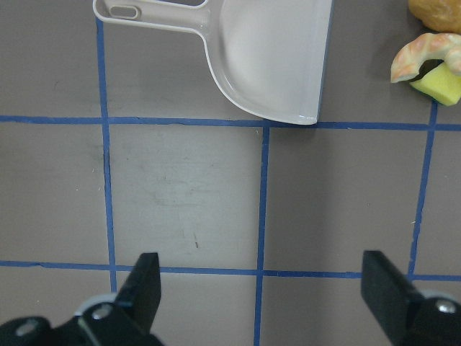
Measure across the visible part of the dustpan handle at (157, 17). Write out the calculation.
Physical span ~ 12.7 cm
Endpoints: (98, 17), (209, 17)
Span in the image = 209 - 98 = 111 px
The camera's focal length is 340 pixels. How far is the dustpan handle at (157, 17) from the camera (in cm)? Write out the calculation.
Distance = focal length * physical span / span in the image = 340 * 12.7 / 111 = 38.9 cm
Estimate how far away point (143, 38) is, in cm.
47.3
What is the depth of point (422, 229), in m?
0.515
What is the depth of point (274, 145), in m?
0.497
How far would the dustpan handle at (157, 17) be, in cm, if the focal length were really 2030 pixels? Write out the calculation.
Distance = focal length * physical span / span in the image = 2030 * 12.7 / 111 = 232.3 cm
